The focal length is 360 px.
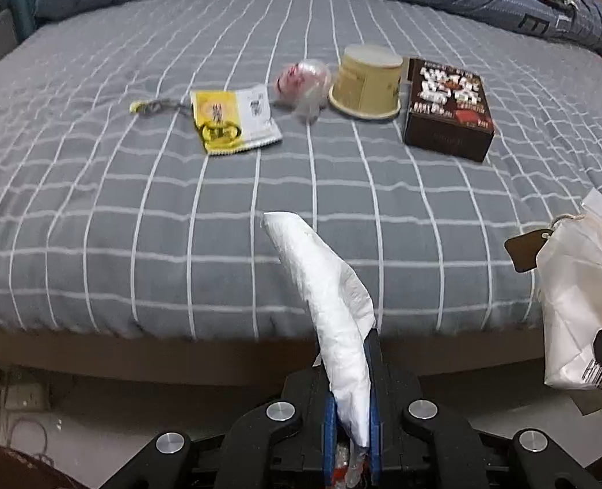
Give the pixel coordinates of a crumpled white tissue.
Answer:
[330,309]

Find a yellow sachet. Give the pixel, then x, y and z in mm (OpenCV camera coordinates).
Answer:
(232, 125), at (-73, -123, 350)

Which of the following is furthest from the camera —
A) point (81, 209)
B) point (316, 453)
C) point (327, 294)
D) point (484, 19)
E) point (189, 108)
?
point (484, 19)

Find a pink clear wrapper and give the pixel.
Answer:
(304, 81)

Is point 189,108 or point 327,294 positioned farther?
point 189,108

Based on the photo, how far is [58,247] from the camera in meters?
0.258

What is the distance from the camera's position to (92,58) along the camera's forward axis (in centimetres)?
50.8

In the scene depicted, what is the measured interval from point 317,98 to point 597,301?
0.321m

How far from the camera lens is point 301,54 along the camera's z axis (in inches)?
19.12

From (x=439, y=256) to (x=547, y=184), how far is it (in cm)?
19.3

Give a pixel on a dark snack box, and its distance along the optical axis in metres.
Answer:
(448, 110), 0.320 metres

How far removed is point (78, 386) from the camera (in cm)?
65.9

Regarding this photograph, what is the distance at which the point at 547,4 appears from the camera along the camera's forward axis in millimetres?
754

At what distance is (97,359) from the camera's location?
1.252ft

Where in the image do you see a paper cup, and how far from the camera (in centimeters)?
(367, 81), 34.0 centimeters

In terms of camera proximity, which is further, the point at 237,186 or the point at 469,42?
the point at 469,42

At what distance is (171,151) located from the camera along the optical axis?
1.046ft

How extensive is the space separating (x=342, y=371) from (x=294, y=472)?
1.30 inches

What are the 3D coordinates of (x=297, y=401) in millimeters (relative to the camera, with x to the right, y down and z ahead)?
(-2, 39, 82)

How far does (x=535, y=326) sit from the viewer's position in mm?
287

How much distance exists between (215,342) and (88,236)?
0.458ft

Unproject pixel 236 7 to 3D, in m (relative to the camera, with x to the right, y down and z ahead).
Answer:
(-0.173, -0.564, 0.700)
